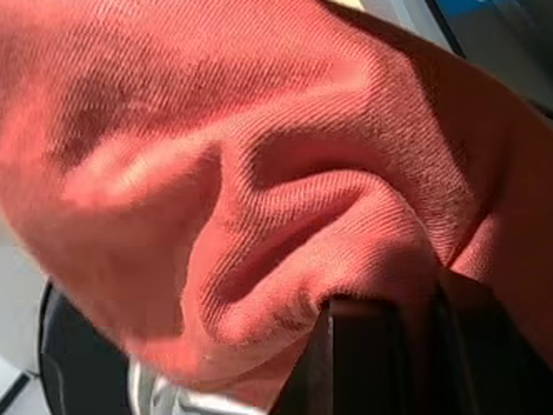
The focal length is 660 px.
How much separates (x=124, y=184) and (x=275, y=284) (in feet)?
0.110

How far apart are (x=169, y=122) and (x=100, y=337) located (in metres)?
0.318

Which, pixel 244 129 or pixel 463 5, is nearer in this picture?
pixel 244 129

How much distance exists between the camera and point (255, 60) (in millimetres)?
104

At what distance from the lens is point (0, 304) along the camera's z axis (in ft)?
4.337

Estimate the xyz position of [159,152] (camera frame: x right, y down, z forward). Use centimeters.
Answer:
(-1.9, -0.9, 11.1)

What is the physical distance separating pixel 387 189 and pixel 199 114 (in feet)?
0.109

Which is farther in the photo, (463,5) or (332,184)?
(463,5)

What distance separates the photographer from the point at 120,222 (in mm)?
119

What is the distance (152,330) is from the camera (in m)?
0.138

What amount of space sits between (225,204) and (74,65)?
0.114 ft

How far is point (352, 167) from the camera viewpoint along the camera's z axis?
0.101 meters

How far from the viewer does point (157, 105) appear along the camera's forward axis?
0.359ft

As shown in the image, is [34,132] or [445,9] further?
[445,9]

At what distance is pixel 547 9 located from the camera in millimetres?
344

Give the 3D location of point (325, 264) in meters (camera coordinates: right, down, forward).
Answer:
(0.007, 0.008, 0.091)

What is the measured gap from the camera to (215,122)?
106mm

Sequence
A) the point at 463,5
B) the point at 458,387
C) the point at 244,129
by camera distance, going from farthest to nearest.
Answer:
the point at 463,5
the point at 244,129
the point at 458,387

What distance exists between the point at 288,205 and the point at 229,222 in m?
0.011

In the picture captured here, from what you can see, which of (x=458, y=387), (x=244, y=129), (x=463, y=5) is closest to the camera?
(x=458, y=387)

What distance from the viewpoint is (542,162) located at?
0.104 metres

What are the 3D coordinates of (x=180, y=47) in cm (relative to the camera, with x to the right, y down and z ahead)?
(-1.5, -2.5, 10.7)

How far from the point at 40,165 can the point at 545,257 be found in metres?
0.088
